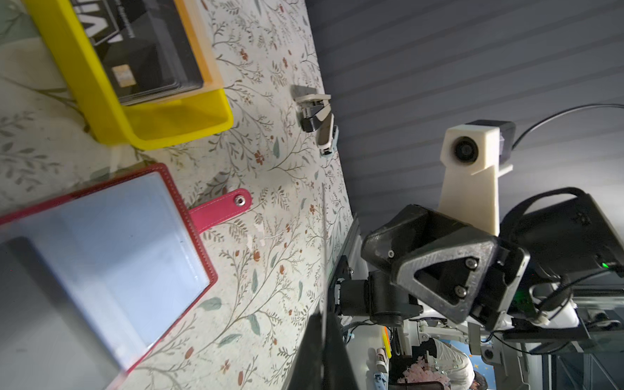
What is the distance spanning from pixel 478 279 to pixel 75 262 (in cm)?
23.5

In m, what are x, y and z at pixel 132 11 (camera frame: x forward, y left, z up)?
(0.139, 0.103, 0.099)

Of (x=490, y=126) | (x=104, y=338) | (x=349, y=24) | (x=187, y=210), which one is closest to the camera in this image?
(x=104, y=338)

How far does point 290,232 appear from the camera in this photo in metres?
0.354

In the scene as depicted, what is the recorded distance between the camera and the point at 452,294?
161mm

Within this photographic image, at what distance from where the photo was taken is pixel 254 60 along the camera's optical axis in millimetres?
330

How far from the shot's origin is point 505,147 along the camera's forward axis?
0.161 metres

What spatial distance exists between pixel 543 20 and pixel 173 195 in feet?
2.408

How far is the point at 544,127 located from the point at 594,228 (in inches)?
19.89

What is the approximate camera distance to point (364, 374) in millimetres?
577

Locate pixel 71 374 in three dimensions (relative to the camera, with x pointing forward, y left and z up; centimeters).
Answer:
(12.4, 12.1, -8.4)

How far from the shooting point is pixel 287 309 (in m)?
0.320

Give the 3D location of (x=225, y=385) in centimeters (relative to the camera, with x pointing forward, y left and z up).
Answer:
(21.3, 7.6, -15.7)

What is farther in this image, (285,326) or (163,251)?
(285,326)

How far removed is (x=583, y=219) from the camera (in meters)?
0.176

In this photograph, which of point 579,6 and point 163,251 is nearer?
point 163,251

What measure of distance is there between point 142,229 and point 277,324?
19.7cm

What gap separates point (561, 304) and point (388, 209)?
484 millimetres

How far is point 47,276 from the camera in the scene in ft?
0.391

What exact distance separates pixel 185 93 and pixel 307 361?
0.591ft

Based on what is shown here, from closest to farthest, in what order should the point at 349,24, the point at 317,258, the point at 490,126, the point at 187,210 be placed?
the point at 490,126 → the point at 187,210 → the point at 317,258 → the point at 349,24

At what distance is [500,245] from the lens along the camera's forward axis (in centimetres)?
16.6

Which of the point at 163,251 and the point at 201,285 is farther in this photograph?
the point at 201,285
